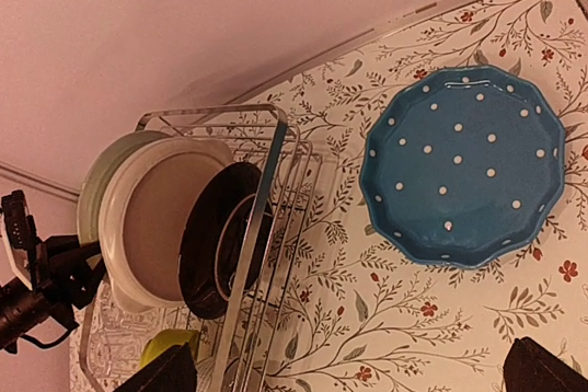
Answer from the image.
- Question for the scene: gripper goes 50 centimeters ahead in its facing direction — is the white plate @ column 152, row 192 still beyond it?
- No.
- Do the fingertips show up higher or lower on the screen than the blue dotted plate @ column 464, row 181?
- Lower.
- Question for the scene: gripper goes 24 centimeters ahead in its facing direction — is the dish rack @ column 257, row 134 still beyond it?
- Yes.
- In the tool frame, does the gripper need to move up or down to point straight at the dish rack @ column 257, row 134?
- Down.
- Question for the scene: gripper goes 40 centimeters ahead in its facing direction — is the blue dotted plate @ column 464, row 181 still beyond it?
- No.
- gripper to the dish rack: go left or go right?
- Left.
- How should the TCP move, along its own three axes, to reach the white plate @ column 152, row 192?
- Left by 18.1 centimeters, down by 6.2 centimeters, forward by 22.2 centimeters.
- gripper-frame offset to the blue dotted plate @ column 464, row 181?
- Right by 10.8 centimeters, down by 5.6 centimeters, forward by 23.1 centimeters.
